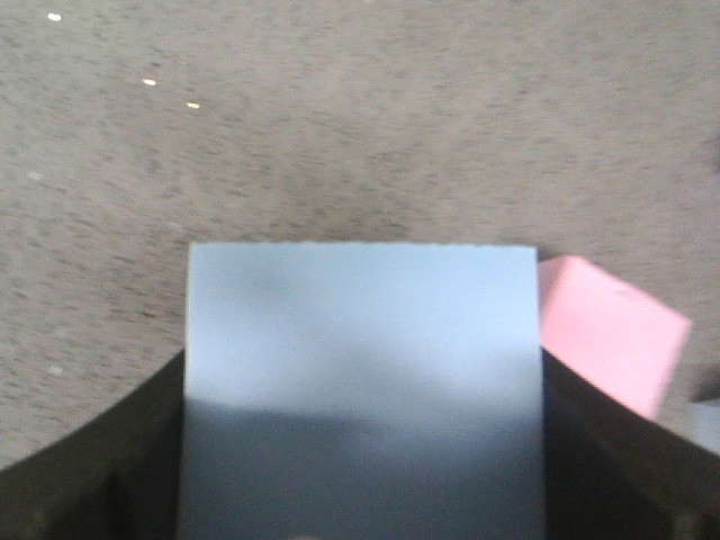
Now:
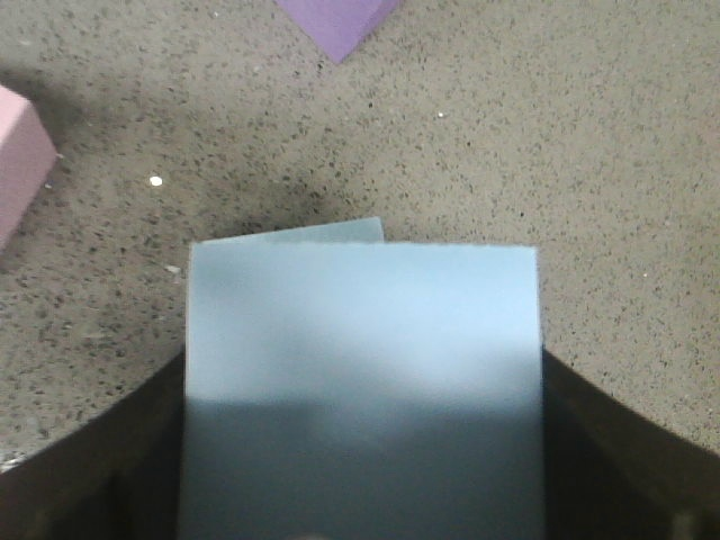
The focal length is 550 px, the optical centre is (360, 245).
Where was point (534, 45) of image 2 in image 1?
out of view
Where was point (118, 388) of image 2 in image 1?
hidden
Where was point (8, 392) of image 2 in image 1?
hidden
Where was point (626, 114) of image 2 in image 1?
out of view
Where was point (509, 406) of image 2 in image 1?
moved
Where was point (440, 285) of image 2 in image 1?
moved
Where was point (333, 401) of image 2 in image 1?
moved
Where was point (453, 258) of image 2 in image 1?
moved
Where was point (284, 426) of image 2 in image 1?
moved
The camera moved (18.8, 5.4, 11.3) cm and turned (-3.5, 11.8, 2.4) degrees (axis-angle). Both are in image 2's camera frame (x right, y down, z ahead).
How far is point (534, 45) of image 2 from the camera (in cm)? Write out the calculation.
Same point in image 1: out of view, so can't triangulate
Estimated depth ≈ 30.3 cm
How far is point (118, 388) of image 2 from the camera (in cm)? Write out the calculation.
Same point in image 1: hidden, so can't triangulate
Estimated depth ≈ 21.0 cm
